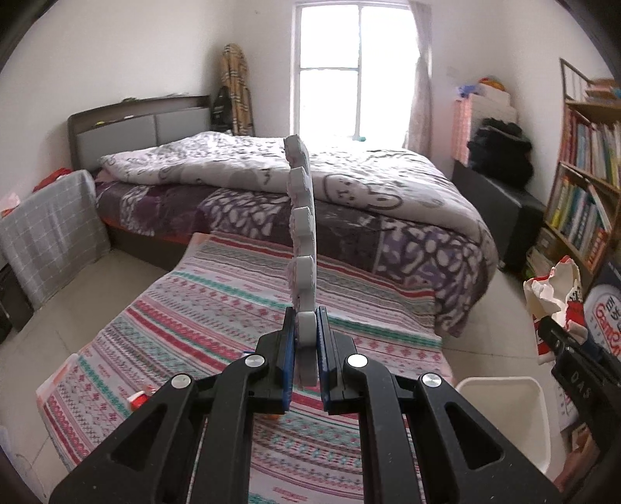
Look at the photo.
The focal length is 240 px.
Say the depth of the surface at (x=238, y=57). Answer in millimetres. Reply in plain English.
Close to 1939 mm.
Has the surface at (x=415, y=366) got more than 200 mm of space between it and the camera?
Yep
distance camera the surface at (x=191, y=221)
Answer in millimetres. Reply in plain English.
686 mm.
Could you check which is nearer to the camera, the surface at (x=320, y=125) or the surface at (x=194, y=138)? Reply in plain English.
That would be the surface at (x=194, y=138).
